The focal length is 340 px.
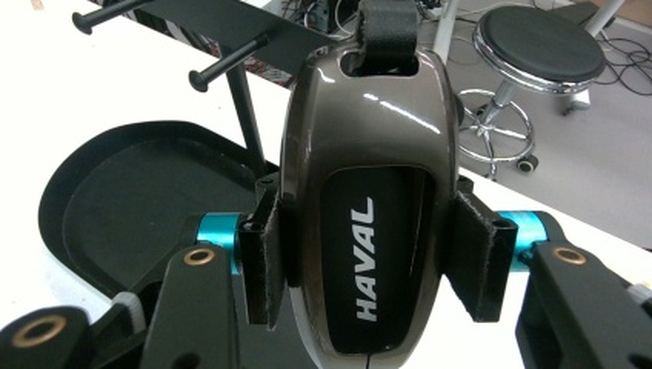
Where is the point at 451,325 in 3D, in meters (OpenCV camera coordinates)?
(0.099, 0.111, 0.262)

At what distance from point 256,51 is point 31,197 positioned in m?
0.282

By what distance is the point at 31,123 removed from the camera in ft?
1.120

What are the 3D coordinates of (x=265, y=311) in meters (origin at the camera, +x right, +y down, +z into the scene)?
(-0.014, 0.029, 0.076)

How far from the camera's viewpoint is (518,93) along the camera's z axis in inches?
54.92

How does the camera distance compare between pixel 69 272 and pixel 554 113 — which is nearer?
pixel 69 272

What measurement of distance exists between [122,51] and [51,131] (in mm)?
159

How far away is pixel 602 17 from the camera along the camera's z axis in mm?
1339

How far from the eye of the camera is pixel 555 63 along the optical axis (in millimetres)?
775

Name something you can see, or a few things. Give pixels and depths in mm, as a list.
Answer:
- black post [245,111]: 217 mm
- glossy dark brown key fob [366,191]: 80 mm

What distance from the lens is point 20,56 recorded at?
395 millimetres

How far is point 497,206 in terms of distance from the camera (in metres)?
0.345

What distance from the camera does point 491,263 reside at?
0.073 meters

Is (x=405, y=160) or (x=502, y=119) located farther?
(x=502, y=119)

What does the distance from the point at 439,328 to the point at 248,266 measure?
23.4cm

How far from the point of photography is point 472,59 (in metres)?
1.532

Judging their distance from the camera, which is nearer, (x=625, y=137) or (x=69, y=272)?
(x=69, y=272)

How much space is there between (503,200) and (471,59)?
4.616 ft
